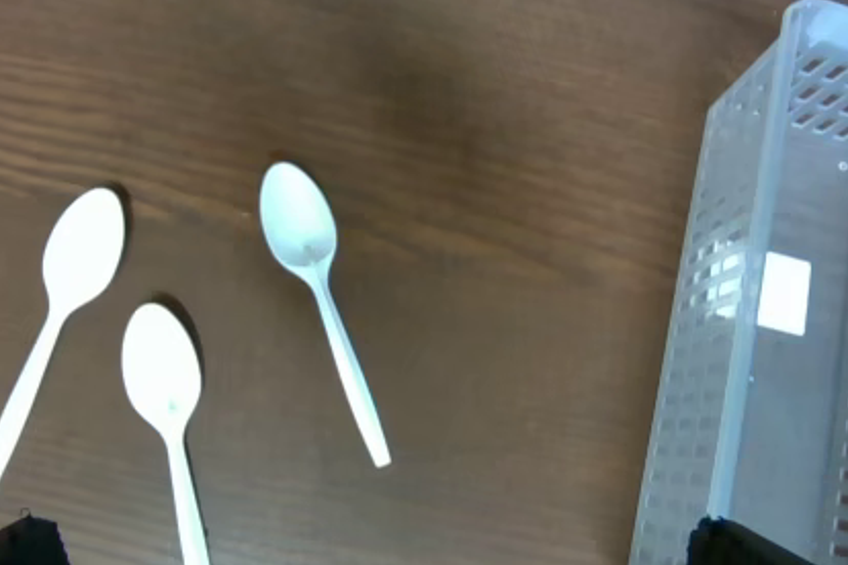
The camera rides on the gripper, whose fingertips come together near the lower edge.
Input: Along the gripper's pointing direction, how far is the fingertip plane from the white perforated container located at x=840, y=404? A rough figure will do.
Output: About 25cm.
Input: How much does the wrist need to advance for the fingertips to be even with the white plastic spoon located at x=85, y=246? A rough figure will do.
Output: About 26cm, forward only.
Input: Would you say the white plastic spoon located at x=85, y=246 is left or right of the gripper?
Output: That's left.
Input: How far left or right should I steer the arm to line up with the white perforated container? A rough figure will do.
Output: About 27cm right.
